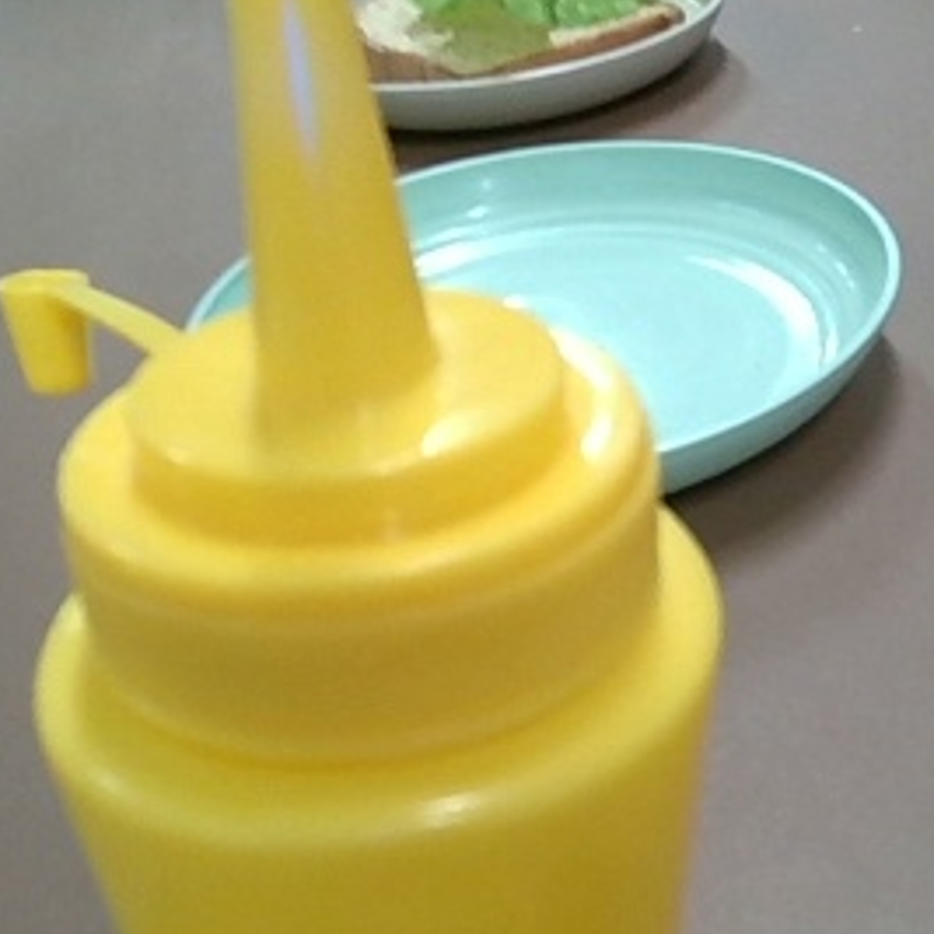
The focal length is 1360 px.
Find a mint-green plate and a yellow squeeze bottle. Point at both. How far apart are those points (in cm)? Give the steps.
Mint-green plate: at (725, 271), depth ≈ 41.0 cm
Yellow squeeze bottle: at (376, 666), depth ≈ 7.3 cm
Gap in the image plane ≈ 11.1 cm
Depth gap = 41.0 − 7.3 = 33.7 cm
Total distance = √(gap in the image plane² + depth gap²) = √(11.1² + 33.7²) = 35.5 cm
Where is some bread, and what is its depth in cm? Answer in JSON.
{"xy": [400, 36], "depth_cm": 58.6}
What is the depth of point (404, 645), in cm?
7.2
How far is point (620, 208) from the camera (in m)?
0.45
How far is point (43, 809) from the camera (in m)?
0.28
